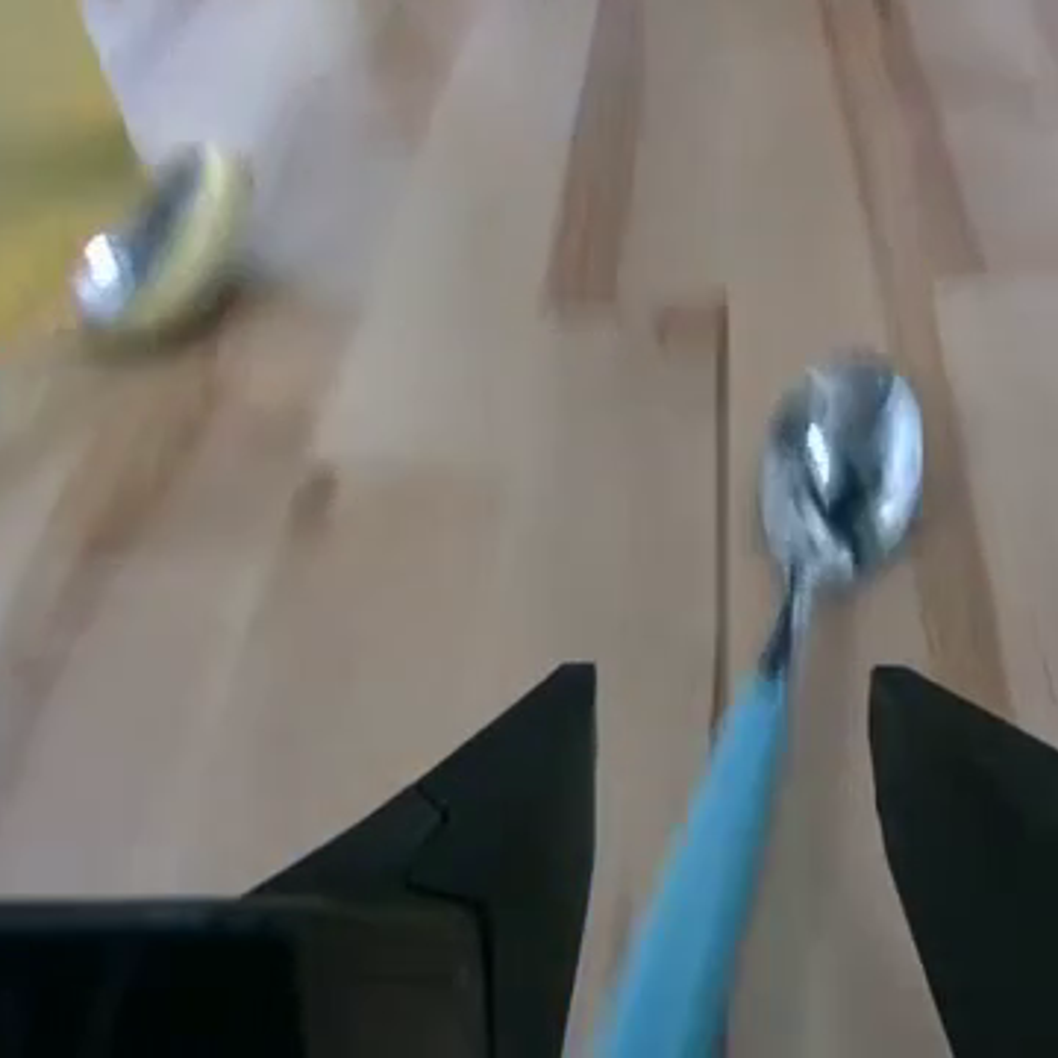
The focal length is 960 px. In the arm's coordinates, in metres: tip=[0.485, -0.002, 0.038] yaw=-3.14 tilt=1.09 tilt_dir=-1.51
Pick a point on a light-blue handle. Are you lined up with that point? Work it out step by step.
Light-blue handle: pixel (727, 771)
Spot straight below the gripper: (751, 834)
Offset right in the picture ≈ -0.003 m
Offset up in the picture ≈ 0.010 m
Picture right, in the arm's axes = (cos(yaw), sin(yaw)) = (cos(-3.14), sin(-3.14)) = (-1.000, -0.002)
Picture up, in the arm's axes = (-sin(yaw), cos(yaw)) = (0.002, -1.000)
Move = offset right × picture right + offset up × picture up = -0.003 × (-1.000, -0.002) + 0.010 × (0.002, -1.000) = (0.003, -0.010) m
New position = tip + move = (0.485, -0.002) + (0.003, -0.010) = (0.488, -0.012) m
Length of the move = √(0.003² + (-0.010)²) = 0.010 m
Lined up (within 0.02 m)? 0.010 < 0.02, so yes
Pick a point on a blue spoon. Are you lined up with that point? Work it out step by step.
Blue spoon: pixel (841, 468)
Spot straight below the gripper: (751, 834)
Offset right in the picture ≈ 0.020 m
Offset up in the picture ≈ 0.061 m
Picture right, in the arm's axes = (cos(yaw), sin(yaw)) = (cos(-3.14), sin(-3.14)) = (-1.000, -0.002)
Picture up, in the arm's axes = (-sin(yaw), cos(yaw)) = (0.002, -1.000)
Move = offset right × picture right + offset up × picture up = 0.020 × (-1.000, -0.002) + 0.061 × (0.002, -1.000) = (-0.020, -0.061) m
New position = tip + move = (0.485, -0.002) + (-0.020, -0.061) = (0.465, -0.063) m
Length of the move = √((-0.020)² + (-0.061)²) = 0.064 m
Lined up (within 0.02 m)? 0.064 ≥ 0.02, so no
